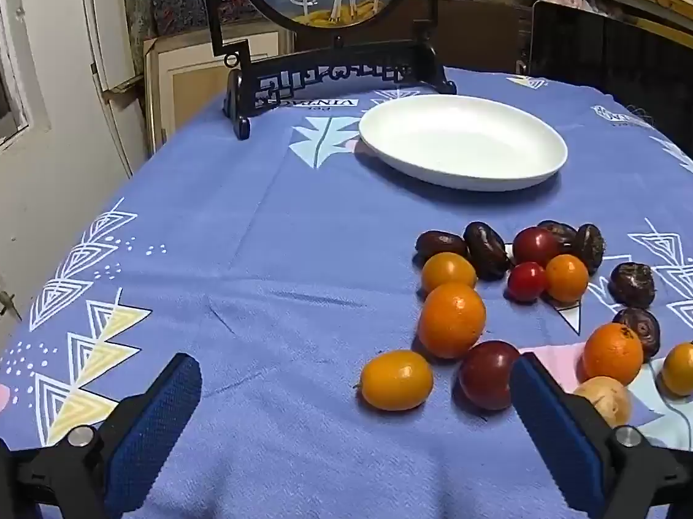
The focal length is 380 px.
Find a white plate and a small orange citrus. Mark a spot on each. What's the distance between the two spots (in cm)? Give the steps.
White plate: pixel (449, 141), depth: about 46.9 cm
Small orange citrus: pixel (452, 315), depth: about 21.3 cm
Offset across the image: about 19.5 cm
Depth offset = 46.9 - 21.3 = 25.6 cm
Distance = sqrt(offset across the image^2 + depth offset^2) = sqrt(19.5^2 + 25.6^2) = 32.2 cm
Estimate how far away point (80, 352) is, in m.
0.228
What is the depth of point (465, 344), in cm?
21.2
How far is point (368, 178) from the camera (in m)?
0.403
